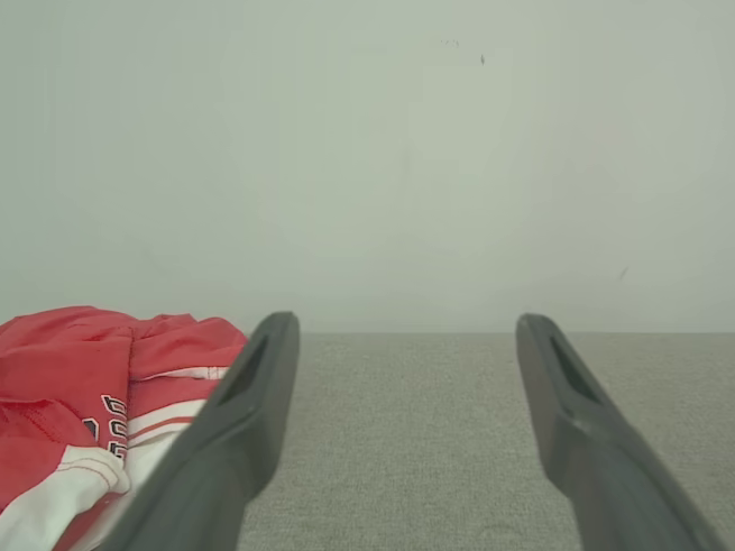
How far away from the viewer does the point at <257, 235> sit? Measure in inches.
I'd say 26.0 in.

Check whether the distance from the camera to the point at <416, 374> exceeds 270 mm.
Yes.

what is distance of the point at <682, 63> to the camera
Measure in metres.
About 0.575 m from the camera.

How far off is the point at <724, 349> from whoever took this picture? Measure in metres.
Its depth is about 0.446 m.

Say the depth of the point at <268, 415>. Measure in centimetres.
I'd estimate 8.6 cm.

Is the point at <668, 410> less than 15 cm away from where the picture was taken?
No.

